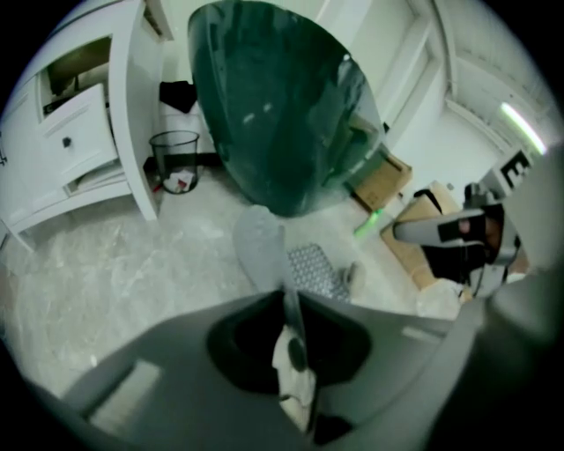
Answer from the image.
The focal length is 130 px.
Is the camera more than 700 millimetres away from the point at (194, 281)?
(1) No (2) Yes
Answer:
(1)
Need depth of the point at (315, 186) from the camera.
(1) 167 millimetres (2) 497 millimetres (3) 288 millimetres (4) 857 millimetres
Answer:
(2)
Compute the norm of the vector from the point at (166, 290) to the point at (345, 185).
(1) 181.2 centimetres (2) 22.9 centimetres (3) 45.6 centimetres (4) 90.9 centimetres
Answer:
(4)
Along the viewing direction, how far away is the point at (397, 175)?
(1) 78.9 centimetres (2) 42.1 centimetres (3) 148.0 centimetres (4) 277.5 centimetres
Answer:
(1)
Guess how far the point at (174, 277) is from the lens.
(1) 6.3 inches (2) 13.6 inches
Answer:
(2)
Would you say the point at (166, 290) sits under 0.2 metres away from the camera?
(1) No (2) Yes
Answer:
(1)
